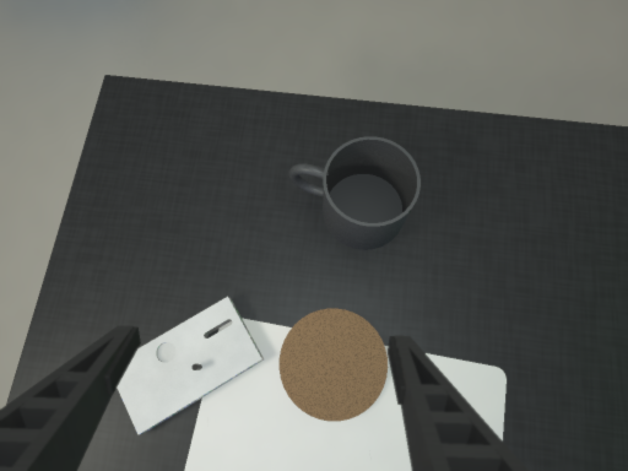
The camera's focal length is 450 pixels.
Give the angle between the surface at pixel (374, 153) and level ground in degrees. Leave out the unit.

90

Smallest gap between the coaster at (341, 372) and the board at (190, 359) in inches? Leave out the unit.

0.6

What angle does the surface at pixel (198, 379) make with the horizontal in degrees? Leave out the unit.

0

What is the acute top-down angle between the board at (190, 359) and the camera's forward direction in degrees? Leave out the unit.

62

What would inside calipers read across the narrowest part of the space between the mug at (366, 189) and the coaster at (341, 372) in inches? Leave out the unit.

2.5

